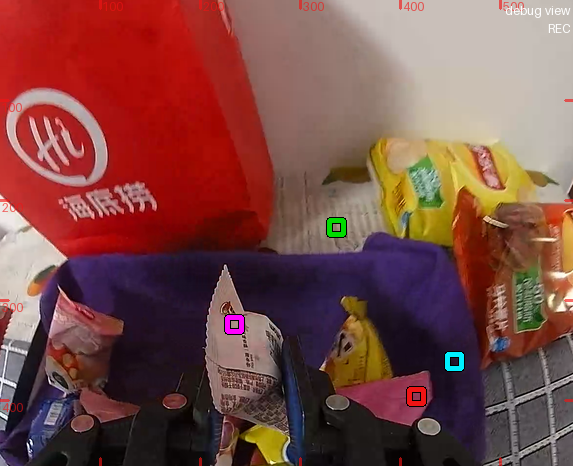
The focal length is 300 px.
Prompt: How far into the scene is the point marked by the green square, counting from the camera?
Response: Around 10.5 in.

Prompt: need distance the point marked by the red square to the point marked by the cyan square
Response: Around 1.8 in.

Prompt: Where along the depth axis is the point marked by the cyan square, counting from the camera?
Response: Around 5.5 in.

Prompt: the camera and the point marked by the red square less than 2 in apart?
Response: No.

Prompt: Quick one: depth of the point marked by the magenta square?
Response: Around 4.0 in.

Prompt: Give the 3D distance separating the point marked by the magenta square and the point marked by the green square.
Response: Around 7.1 in.

